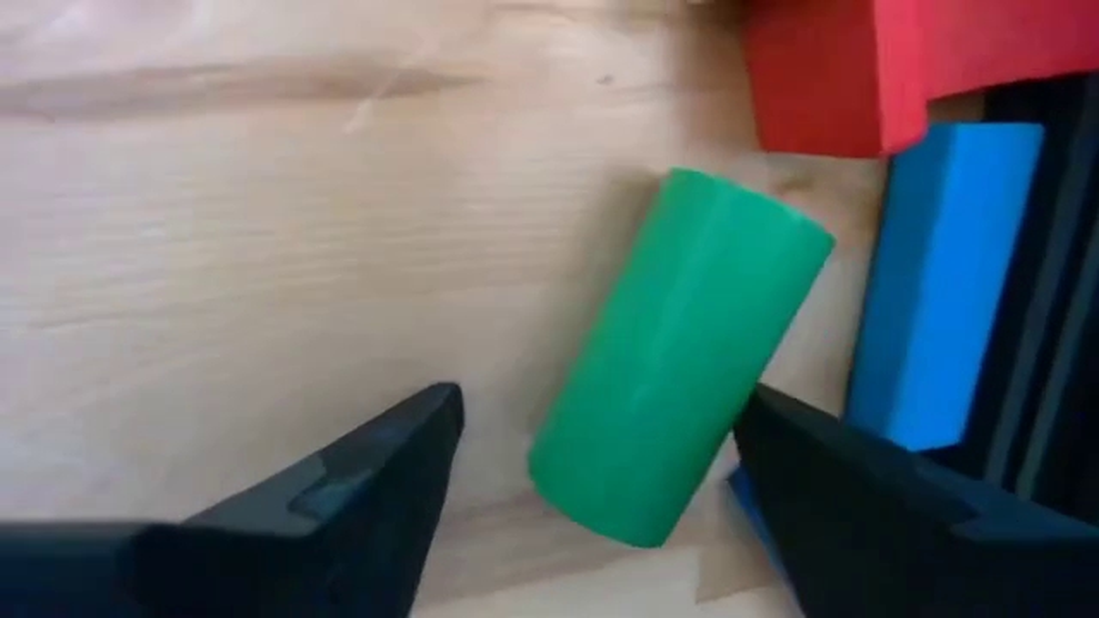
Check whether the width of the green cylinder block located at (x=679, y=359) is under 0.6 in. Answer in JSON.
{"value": false}
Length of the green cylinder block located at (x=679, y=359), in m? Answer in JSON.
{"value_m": 0.057}
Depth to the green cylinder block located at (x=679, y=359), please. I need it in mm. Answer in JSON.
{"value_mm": 83}
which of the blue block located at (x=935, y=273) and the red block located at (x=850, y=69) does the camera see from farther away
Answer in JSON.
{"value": "blue block"}
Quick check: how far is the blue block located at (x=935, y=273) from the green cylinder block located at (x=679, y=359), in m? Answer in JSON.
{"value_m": 0.061}
